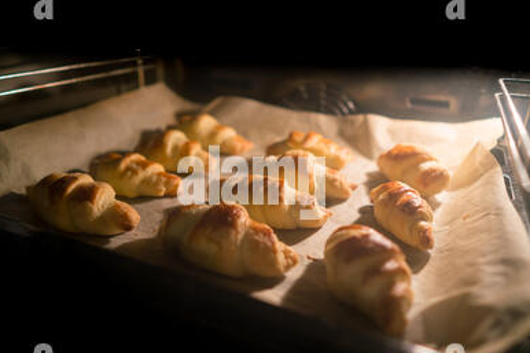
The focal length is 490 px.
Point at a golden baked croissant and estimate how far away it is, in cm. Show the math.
Position in the image: (225, 241)
Edges: (162, 221), (297, 263)
Span in the image = sqrt((297 - 162)^2 + (263 - 221)^2) = 141 px
Physical span ≈ 9.5 cm
Depth = focal length * physical span / span in the image = 490 * 9.5 / 141 = 33.0 cm
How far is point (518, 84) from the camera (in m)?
0.447
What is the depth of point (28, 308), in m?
0.343
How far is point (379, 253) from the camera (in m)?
0.308
